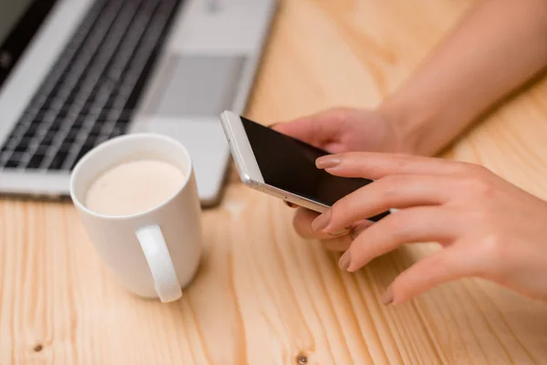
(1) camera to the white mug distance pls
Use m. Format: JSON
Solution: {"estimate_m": 0.518}
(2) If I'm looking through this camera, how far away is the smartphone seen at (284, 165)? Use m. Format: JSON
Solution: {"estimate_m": 0.556}
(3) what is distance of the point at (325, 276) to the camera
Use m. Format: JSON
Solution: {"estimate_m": 0.591}
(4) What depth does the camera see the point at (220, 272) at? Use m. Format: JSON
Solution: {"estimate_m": 0.598}
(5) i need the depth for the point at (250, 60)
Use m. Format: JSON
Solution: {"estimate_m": 0.778}
